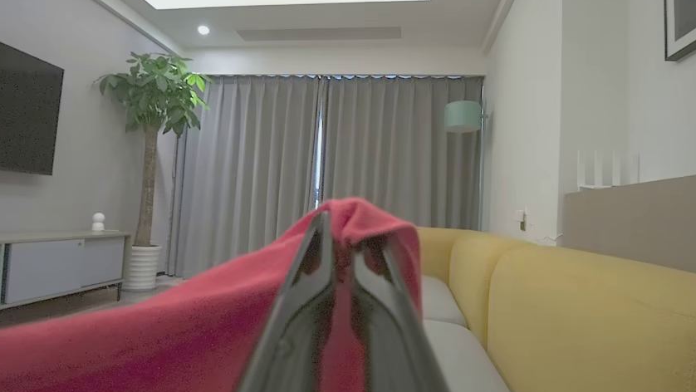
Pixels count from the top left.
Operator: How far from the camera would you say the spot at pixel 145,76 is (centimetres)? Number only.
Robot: 316.1
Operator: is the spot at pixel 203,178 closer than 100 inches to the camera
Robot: Nope
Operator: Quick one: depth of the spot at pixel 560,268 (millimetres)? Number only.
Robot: 1005
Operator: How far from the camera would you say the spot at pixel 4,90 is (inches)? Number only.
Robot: 87.6
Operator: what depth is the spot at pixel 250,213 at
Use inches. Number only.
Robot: 154.3
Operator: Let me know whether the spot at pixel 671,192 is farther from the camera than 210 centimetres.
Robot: Nope
